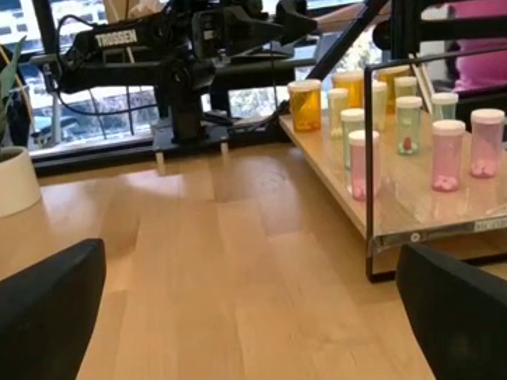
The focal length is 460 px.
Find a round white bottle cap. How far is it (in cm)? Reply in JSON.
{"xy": [406, 103], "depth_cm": 49.6}
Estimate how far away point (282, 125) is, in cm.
71.9
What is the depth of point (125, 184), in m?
0.674
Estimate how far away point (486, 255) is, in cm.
39.2
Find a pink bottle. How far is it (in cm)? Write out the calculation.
Pixel: (450, 129)
Edge pixels: (446, 191), (449, 121)
Apparent size = sqrt((449 - 446)^2 + (191 - 121)^2) = 70 px
Real size: about 6.5 cm
Depth = focal length * real size / apparent size = 460 * 6.5 / 70 = 42.7 cm
